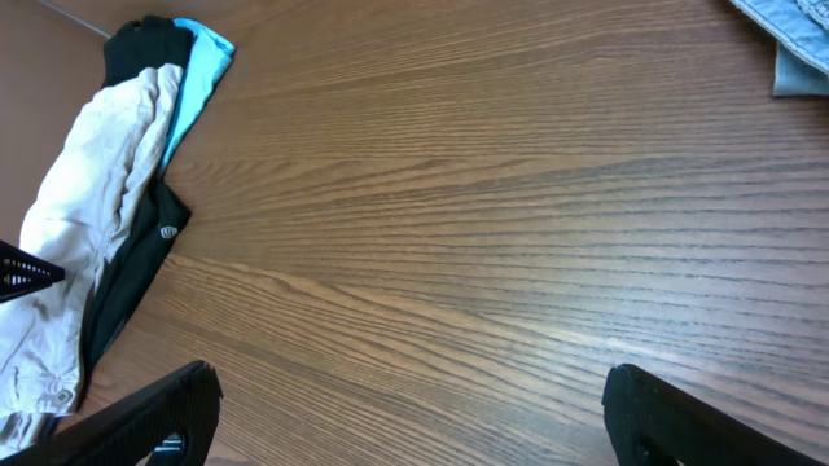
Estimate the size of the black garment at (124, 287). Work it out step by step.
Physical size ≈ 24.5 cm
Edge pixels: (84, 366), (173, 193)
Size in pixels = √((173 - 84)² + (366 - 193)²) = 195 px
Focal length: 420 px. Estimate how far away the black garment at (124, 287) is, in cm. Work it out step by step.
Depth = focal length · physical size / size in pixels = 420 · 24.5 / 195 = 52.8 cm
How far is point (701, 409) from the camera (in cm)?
6.9
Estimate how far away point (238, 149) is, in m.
0.512
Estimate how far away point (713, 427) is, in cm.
6.3
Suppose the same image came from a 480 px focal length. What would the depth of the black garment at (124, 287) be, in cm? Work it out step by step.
Depth = focal length · physical size / size in pixels = 480 · 24.5 / 195 = 60.3 cm
